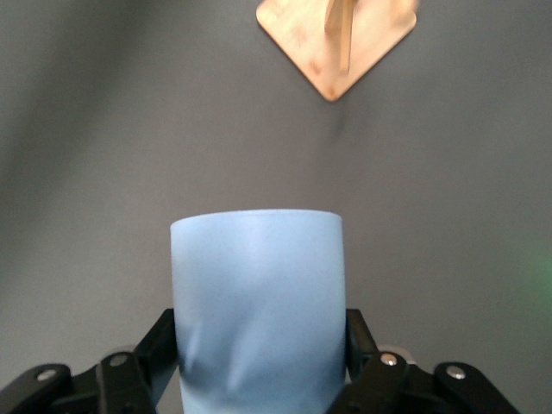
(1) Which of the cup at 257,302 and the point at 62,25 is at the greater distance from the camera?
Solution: the point at 62,25
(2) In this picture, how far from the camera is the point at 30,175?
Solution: 53.1 cm
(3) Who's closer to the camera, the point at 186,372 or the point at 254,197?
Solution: the point at 186,372
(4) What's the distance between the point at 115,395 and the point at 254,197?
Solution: 44.4 cm
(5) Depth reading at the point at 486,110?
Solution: 48.6 cm
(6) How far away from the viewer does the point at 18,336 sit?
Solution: 60.2 cm
